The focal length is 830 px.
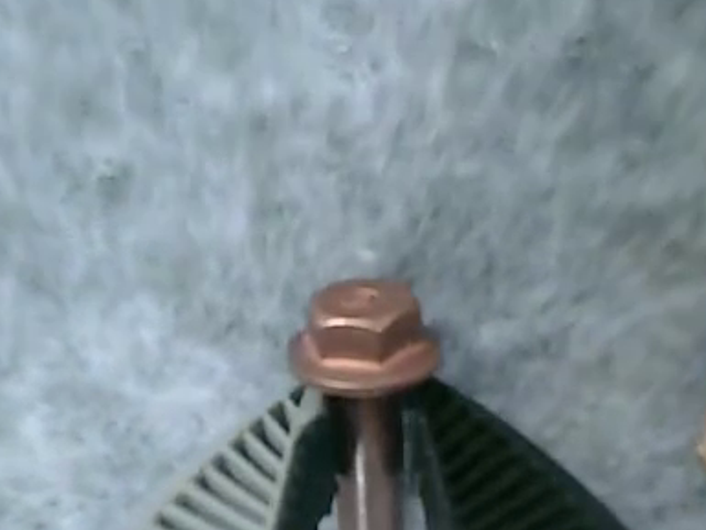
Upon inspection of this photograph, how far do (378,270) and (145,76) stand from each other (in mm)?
40

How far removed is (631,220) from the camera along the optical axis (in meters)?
0.120

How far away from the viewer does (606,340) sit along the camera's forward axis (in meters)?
0.121

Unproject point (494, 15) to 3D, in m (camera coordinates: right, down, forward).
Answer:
(0.019, -0.034, 0.113)

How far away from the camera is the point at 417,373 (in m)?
0.108

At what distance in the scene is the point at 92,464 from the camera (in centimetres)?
12.4

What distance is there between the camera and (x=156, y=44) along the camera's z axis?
11.4 centimetres

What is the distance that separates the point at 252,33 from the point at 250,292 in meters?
0.035

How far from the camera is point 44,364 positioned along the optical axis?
122mm

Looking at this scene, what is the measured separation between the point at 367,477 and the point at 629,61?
7.0 cm

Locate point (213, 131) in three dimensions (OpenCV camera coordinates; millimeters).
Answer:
(-19, -18, 115)

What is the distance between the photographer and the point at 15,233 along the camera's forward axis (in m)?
0.119

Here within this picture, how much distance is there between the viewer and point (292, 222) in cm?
11.7

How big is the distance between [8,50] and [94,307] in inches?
1.39

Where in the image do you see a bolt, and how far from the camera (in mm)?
(365, 338), 104 mm
